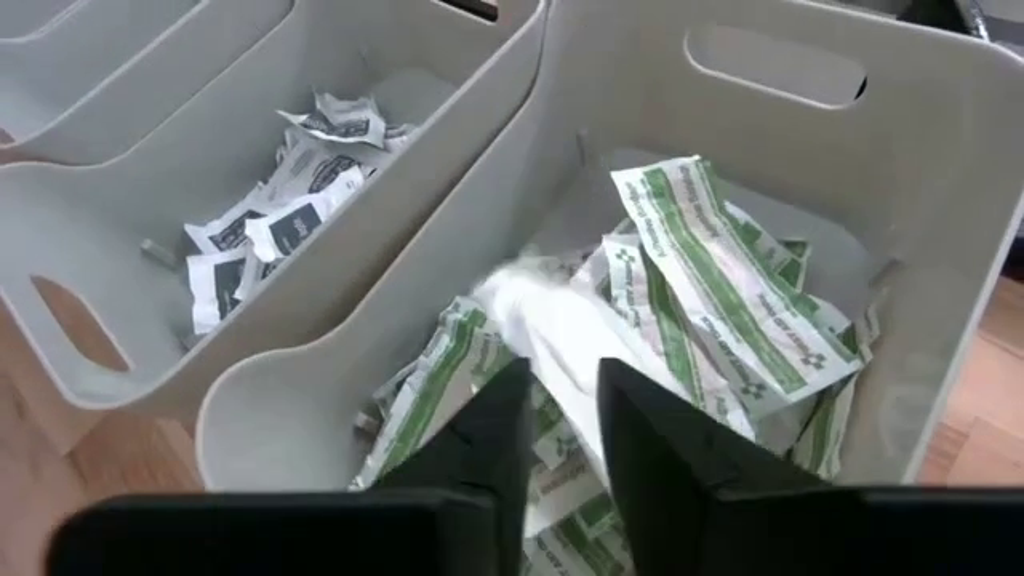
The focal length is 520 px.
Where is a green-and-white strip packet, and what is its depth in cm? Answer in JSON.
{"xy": [788, 359], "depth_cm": 13.8}
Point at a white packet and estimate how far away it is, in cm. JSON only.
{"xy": [346, 120], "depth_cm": 24.6}
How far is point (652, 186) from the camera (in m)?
0.17
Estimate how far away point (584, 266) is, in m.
0.16
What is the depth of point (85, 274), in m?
0.20
